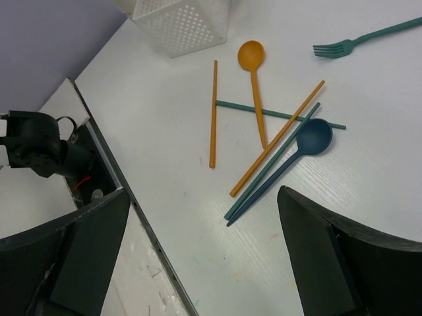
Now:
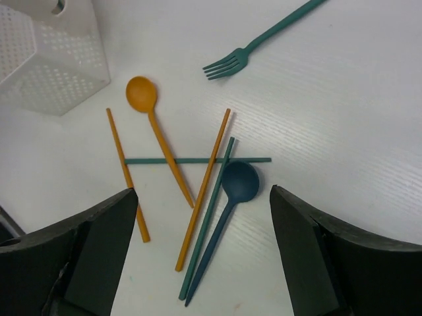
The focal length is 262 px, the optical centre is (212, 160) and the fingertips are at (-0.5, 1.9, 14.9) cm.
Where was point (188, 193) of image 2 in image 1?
[265, 138]
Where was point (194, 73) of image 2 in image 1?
[302, 50]
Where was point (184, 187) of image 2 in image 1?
[262, 132]
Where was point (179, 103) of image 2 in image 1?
[280, 69]
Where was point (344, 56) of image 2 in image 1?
out of view
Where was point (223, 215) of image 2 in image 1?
[287, 162]
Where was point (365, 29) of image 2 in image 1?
out of view
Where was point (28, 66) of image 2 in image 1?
[181, 4]
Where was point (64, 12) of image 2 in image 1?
out of view
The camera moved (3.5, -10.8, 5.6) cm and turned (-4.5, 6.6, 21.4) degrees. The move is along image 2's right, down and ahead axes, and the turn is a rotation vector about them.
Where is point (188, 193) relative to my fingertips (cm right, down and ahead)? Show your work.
Same point in image 1: (265, 138)
Lens distortion: small
Corrected for the turn = (265, 138) rotated by (4.5, -6.6, -21.4) degrees = (220, 106)
Shift in y = 106 − 193 = -87 px
Pixels from centre = 106 − 160 = -54 px
Depth = (focal length × move down − pixels from centre × move ahead) ÷ shift = (262 × (-10.8) − (-54) × 5.6) ÷ (-87) = (-2829.6 − (-302.4)) ÷ (-87) = -2527.2 ÷ (-87) = 29.0 cm
Right of the camera = (x − centre x) × depth ÷ focal length = (188 − 212) × 29.0 ÷ 262 = -2.7 cm
Down from the camera = (y − centre y) × depth ÷ focal length = (193 − 160) × 29.0 ÷ 262 = 3.7 cm
From the fingertips = (right, down, depth) − fingertips = (-2.7, 3.7, 29.0) − (-0.5, 1.9, 14.9) = (-2.2, 1.8, 14.1) cm
Would closing now pinch that exact spot? no
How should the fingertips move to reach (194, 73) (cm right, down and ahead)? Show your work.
Same point in image 1: (302, 50)
Lens distortion: small
Corrected for the turn = (302, 50) rotated by (4.5, -6.6, -21.4) degrees = (223, 8)
Shift in y = 8 − 73 = -65 px
Pixels from centre = 8 − 160 = -152 px
Depth = (focal length × move down − pixels from centre × move ahead) ÷ shift = (262 × (-10.8) − (-152) × 5.6) ÷ (-65) = (-2829.6 − (-851.2)) ÷ (-65) = -1978.4 ÷ (-65) = 30.4 cm
Right of the camera = (x − centre x) × depth ÷ focal length = (194 − 212) × 30.4 ÷ 262 = -2.1 cm
Down from the camera = (y − centre y) × depth ÷ focal length = (73 − 160) × 30.4 ÷ 262 = -10.1 cm
From the fingertips = (right, down, depth) − fingertips = (-2.1, -10.1, 30.4) − (-0.5, 1.9, 14.9) = (-1.6, -12.0, 15.5) cm
Would closing now pinch that exact spot? no
